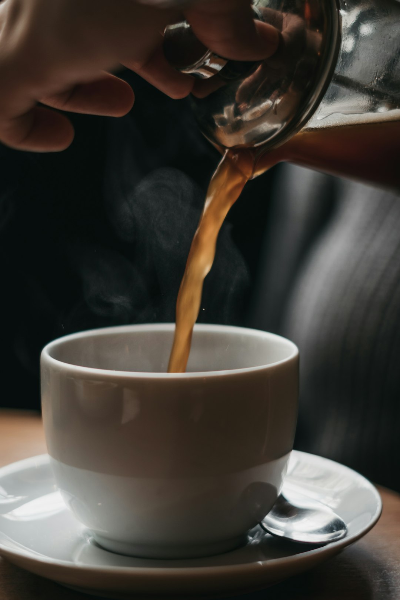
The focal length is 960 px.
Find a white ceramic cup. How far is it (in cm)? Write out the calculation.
Position in the image: (170, 434)
Edge pixels: (46, 434), (292, 434)
Apparent size = 292 - 46 = 246 px
True size ≈ 8.6 cm
Distance = focal length * true size / apparent size = 960 * 8.6 / 246 = 33.6 cm
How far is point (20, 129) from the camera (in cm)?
41.6
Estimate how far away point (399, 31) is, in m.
0.39
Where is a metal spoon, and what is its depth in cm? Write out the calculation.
Position in the image: (303, 520)
Edge pixels: (268, 513), (346, 530)
Apparent size = sqrt((346 - 268)^2 + (530 - 513)^2) = 80 px
True size ≈ 3.0 cm
Distance = focal length * true size / apparent size = 960 * 3.0 / 80 = 36.0 cm
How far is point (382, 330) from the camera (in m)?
0.53
